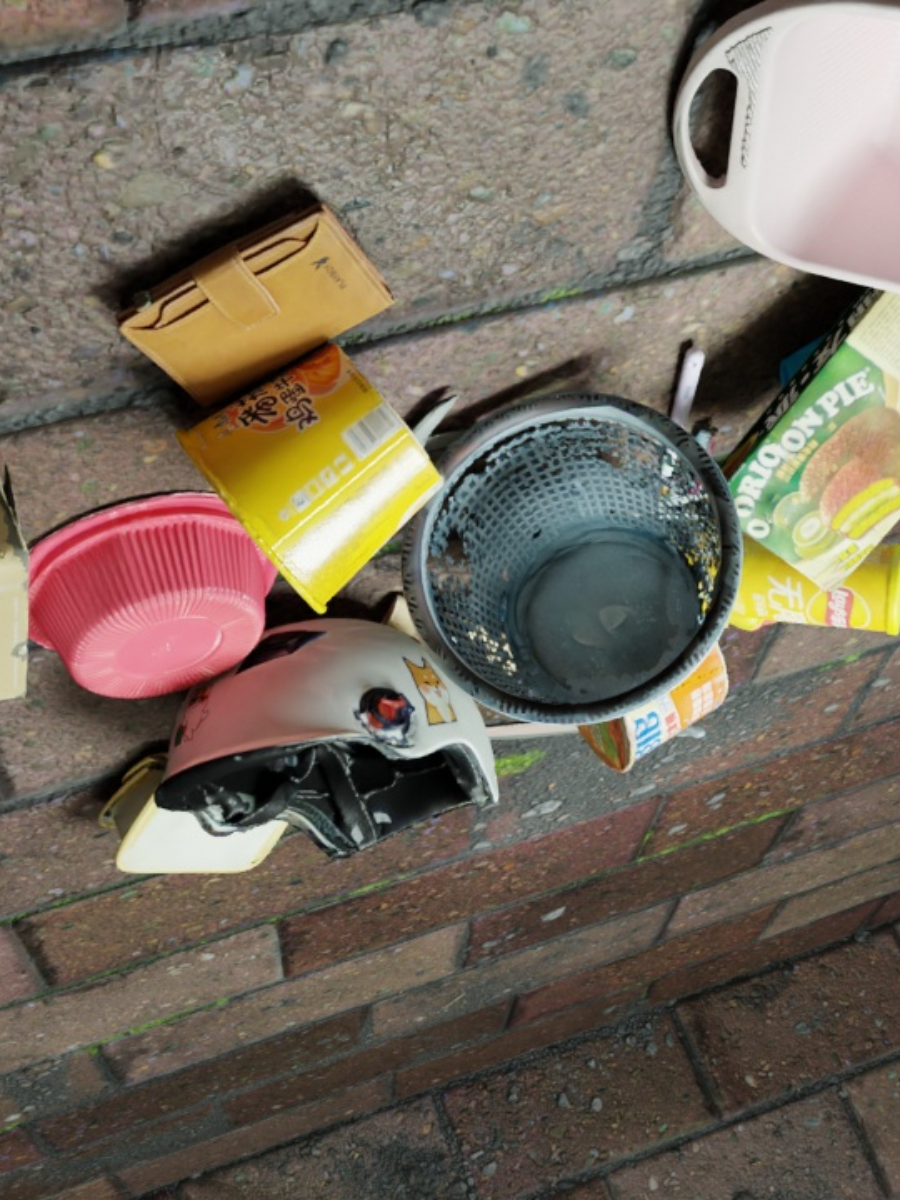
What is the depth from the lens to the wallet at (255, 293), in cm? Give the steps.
Edge pixels: (151, 361), (357, 243)
True span across the view ≈ 13.1 cm
Span in the image = √((357 - 151)² + (361 - 243)²) = 237 px
Focal length ≈ 1530 px
Distance = focal length · true span / span in the image = 1530 · 13.1 / 237 = 84.6 cm
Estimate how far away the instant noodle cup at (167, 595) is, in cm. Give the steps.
Edge pixels: (28, 584), (273, 584)
True span across the view ≈ 16.8 cm
Span in the image = 273 - 28 = 245 px
Distance = focal length · true span / span in the image = 1530 · 16.8 / 245 = 104.9 cm
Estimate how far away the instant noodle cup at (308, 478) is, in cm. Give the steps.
Edge pixels: (242, 395), (376, 553)
True span across the view ≈ 12.4 cm
Span in the image = √((376 - 242)² + (553 - 395)²) = 207 px
Distance = focal length · true span / span in the image = 1530 · 12.4 / 207 = 91.7 cm
